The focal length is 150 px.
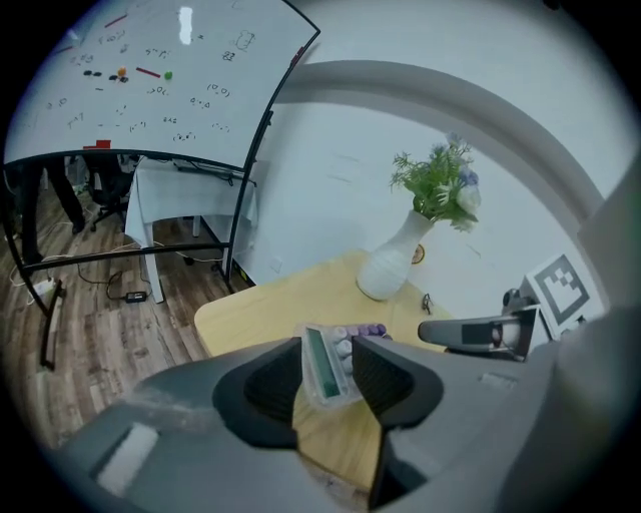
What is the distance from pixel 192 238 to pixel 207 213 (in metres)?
0.846

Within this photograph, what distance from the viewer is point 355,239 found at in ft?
2.023

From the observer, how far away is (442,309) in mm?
458

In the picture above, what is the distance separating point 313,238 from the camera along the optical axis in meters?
0.717

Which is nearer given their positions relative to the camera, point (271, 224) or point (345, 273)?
point (345, 273)

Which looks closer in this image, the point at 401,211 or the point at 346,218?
the point at 401,211

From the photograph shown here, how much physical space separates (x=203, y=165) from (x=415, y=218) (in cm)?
82.8

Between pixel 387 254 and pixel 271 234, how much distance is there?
0.734 m

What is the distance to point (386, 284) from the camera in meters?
0.282

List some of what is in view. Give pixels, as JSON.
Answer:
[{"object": "whiteboard", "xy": [149, 81]}, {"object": "calculator", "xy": [324, 363]}]

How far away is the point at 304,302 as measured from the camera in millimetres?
232

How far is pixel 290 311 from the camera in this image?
205 mm

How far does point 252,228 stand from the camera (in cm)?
94.6

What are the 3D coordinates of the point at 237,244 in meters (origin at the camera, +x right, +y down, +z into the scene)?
(-0.671, -0.106, 1.075)

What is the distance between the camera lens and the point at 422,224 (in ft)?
0.802

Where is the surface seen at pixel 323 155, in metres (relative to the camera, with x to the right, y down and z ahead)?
(-0.006, -0.482, 0.624)

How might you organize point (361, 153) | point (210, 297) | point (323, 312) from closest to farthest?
point (323, 312)
point (361, 153)
point (210, 297)

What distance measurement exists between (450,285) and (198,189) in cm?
111.3
